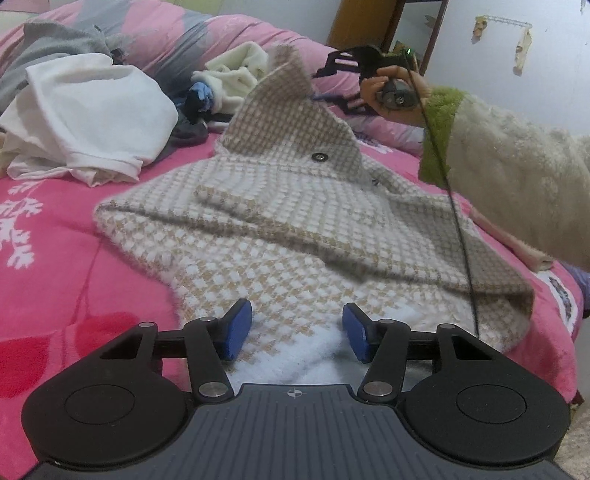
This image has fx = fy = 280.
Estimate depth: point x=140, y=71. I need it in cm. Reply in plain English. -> The distance between the lens and point x=140, y=71 is 38.0 centimeters.
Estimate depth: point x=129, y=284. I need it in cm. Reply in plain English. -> The distance between the lens and point x=129, y=284 is 17.2 centimeters.
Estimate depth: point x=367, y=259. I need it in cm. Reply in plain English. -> The distance between the lens and point x=367, y=259 is 21.2 centimeters.
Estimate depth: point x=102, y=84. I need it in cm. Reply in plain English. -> The distance between the lens and point x=102, y=84 is 28.8 centimeters.
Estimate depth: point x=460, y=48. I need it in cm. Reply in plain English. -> The distance between the lens and point x=460, y=48 is 146.7 centimeters.
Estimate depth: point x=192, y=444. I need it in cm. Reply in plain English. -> The distance between the lens and point x=192, y=444 is 4.3 centimeters.
